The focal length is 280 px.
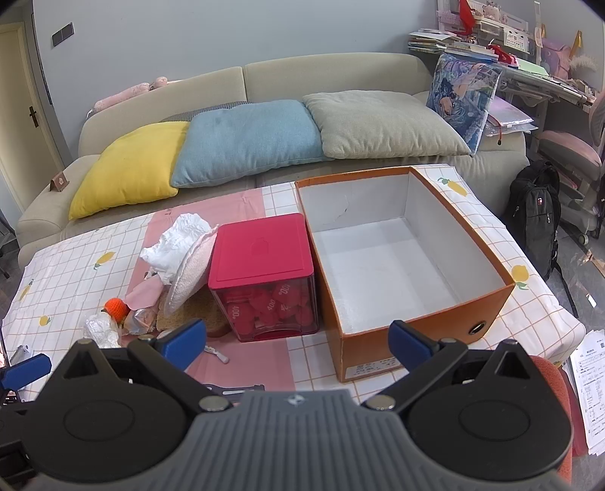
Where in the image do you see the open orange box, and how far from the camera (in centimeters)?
[397, 257], 45.9 centimeters

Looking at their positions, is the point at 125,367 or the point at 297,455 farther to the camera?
the point at 125,367

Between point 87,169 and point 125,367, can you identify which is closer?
point 125,367

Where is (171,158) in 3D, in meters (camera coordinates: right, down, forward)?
(-0.366, -0.274, 0.722)

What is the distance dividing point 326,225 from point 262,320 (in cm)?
23.8

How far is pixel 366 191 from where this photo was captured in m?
0.483

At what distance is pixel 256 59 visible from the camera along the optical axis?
1.208m

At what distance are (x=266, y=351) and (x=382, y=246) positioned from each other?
26.6 cm

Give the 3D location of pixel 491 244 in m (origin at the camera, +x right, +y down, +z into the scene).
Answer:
(0.371, -0.019, 0.453)

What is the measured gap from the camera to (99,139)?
3.725ft

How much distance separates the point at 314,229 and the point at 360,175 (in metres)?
0.131

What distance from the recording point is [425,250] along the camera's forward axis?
0.457m

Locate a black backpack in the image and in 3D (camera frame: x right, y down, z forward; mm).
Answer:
(533, 211), at (774, -141, 686)

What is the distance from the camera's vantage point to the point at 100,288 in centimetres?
48.7

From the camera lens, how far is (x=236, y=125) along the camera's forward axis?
74.9 cm

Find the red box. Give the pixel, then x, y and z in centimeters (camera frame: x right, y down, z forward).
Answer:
[264, 275], at (-3.7, 2.3, 30.6)

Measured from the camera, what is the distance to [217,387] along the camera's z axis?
322mm

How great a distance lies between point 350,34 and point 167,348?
1658 millimetres

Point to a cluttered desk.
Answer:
(529, 68)

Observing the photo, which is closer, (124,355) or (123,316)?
(124,355)

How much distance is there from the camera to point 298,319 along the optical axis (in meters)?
0.354
